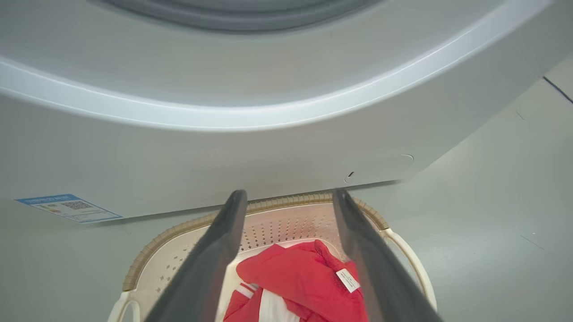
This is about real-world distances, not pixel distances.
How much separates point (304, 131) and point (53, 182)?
24.2 cm

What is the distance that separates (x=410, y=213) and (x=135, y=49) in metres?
0.440

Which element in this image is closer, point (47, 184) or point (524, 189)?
point (47, 184)

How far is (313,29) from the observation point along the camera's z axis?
0.466ft

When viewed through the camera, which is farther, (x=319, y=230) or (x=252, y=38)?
(x=319, y=230)

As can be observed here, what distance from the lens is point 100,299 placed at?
28.7 centimetres

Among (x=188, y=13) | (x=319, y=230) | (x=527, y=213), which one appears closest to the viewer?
(x=188, y=13)

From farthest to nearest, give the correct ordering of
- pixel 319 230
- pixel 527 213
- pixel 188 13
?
pixel 527 213 > pixel 319 230 > pixel 188 13

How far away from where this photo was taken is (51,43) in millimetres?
115

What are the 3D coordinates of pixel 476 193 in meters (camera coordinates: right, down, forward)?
(0.381, 0.068, 0.428)

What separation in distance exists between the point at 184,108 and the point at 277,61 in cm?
8.2

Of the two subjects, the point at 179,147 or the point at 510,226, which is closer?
the point at 179,147

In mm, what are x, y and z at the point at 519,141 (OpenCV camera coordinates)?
(579, -45, 517)

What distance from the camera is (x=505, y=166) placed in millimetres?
471

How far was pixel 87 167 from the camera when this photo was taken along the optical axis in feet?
0.622

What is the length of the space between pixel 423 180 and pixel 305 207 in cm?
30.5

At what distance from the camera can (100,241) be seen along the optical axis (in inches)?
12.62

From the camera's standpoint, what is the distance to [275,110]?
7.40 inches

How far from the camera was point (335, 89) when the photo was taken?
7.26 inches

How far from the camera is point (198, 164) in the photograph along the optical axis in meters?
0.219

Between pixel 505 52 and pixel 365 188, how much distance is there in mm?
275

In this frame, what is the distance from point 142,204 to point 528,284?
620 mm

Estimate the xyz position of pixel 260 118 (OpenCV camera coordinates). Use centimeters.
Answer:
(-2.2, -3.5, 18.7)
